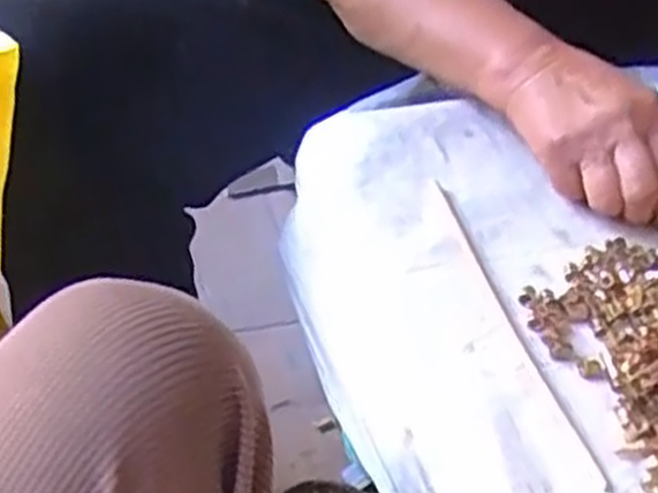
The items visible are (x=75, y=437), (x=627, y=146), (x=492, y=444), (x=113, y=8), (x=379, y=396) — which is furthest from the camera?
(x=113, y=8)

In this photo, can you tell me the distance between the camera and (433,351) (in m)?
0.490

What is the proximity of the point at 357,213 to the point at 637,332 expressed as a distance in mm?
175

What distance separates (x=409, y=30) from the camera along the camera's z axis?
0.634m

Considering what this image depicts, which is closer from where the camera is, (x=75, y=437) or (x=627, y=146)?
(x=75, y=437)

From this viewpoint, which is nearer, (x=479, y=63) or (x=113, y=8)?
(x=479, y=63)

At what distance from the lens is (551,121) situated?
56.6 centimetres

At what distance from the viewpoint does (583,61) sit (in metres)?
0.580

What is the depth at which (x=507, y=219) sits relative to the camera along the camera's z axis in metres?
0.578

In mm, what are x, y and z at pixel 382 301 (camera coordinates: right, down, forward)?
(30, 32, 534)

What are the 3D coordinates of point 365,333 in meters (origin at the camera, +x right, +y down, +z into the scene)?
(0.021, 0.051, 0.543)

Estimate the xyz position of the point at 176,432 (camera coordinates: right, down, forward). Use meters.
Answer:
(-0.054, 0.067, 0.328)

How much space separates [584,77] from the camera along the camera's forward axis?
57.3cm

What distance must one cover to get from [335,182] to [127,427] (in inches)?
11.65

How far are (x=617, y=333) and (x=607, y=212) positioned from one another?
10.2 centimetres

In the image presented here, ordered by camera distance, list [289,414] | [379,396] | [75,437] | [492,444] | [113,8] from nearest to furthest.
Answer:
1. [75,437]
2. [492,444]
3. [379,396]
4. [113,8]
5. [289,414]

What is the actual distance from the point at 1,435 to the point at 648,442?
0.306m

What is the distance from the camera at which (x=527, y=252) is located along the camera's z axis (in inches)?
21.94

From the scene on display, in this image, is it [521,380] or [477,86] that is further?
[477,86]

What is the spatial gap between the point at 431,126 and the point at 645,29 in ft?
0.891

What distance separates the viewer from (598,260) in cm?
55.8

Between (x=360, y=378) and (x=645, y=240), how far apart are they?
0.199 meters

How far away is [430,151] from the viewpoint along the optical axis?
61.1 cm
